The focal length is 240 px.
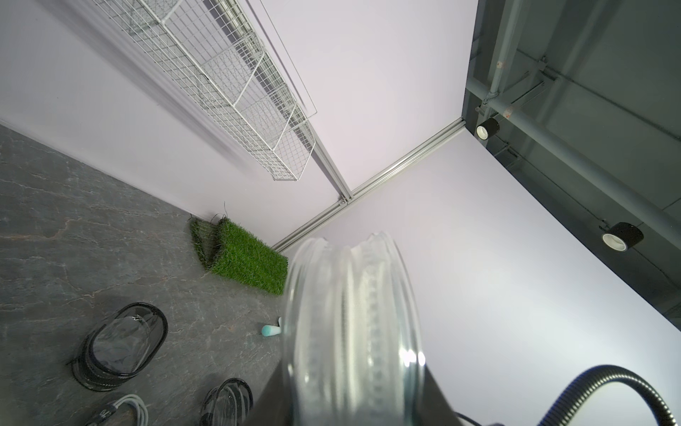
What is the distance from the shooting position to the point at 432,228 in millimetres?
885

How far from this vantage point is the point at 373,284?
0.243 ft

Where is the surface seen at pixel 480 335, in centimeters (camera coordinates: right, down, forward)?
(41.1, 35.2, 71.9)

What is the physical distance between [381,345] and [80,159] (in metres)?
0.648

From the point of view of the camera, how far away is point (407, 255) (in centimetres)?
87.1

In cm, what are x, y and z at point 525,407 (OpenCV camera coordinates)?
(48.0, 48.7, 63.1)

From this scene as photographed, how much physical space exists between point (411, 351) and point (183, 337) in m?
0.518

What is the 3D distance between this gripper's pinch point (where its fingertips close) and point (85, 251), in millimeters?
485

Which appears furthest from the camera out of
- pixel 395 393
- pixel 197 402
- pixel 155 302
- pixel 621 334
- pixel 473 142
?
pixel 473 142

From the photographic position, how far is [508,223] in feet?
2.688

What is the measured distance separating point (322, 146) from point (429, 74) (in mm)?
389

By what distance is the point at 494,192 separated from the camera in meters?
0.874

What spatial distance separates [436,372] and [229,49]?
36.24 inches

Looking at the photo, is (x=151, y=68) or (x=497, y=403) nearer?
(x=151, y=68)

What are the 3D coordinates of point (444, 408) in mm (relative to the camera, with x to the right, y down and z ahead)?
(26, 48, 62)

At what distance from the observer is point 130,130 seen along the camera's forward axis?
1.544 feet

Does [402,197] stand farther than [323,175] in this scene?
Yes

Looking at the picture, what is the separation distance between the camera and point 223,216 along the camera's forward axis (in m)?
0.719

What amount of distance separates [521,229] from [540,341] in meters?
0.316

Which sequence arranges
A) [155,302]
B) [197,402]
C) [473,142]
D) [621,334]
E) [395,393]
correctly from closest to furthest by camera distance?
[395,393] → [197,402] → [155,302] → [621,334] → [473,142]

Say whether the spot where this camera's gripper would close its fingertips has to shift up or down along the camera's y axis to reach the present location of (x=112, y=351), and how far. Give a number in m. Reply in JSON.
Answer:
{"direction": "down", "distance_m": 0.116}

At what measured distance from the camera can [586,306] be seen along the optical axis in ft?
2.213

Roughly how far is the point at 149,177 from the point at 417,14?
72.6cm

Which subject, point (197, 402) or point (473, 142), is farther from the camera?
point (473, 142)

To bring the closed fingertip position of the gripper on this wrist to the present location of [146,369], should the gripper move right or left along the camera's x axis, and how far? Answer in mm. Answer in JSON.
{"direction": "left", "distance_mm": 296}

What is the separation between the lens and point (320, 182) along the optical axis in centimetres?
86.7

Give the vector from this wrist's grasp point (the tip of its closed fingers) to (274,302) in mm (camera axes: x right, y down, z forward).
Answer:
(-229, 238, 698)
